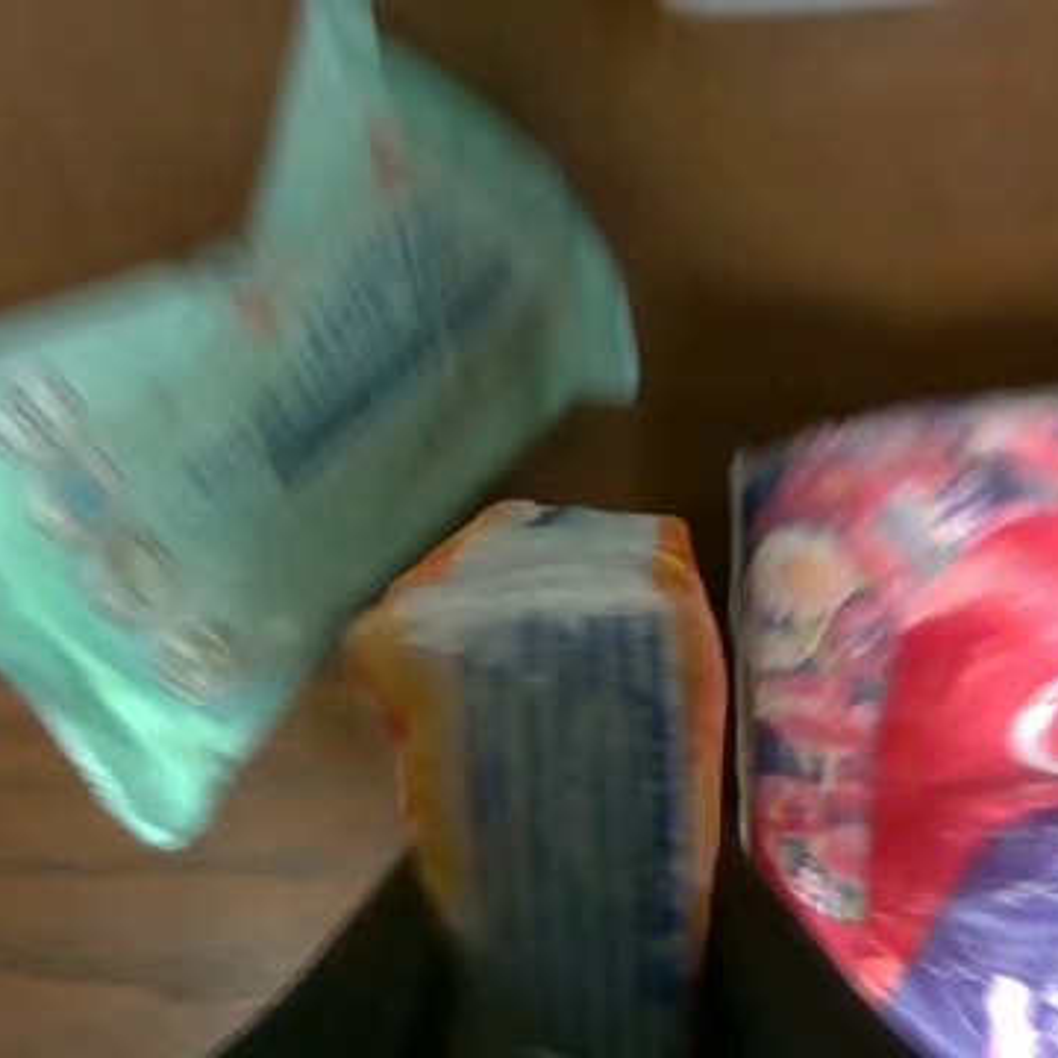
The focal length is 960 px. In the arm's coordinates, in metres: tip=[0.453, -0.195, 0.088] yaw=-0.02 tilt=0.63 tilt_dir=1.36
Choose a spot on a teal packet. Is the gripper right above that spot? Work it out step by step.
Teal packet: at (207, 442)
Going straight down, the gripper lands at: (556, 869)
Gap right in the picture ≈ -0.047 m
Gap up in the picture ≈ 0.053 m
Picture right, in the arm's axes = (cos(yaw), sin(yaw)) = (cos(-0.02), sin(-0.02)) = (1.000, -0.020)
Picture up, in the arm's axes = (-sin(yaw), cos(yaw)) = (0.020, 1.000)
Move = gap right × picture right + gap up × picture up = -0.047 × (1.000, -0.020) + 0.053 × (0.020, 1.000) = (-0.046, 0.054) m
New position = tip + move = (0.453, -0.195) + (-0.046, 0.054) = (0.407, -0.141) m
Distance to move = √((-0.046)² + 0.054²) = 0.071 m
Lined up (within 0.02 m)? 0.071 ≥ 0.02, so no
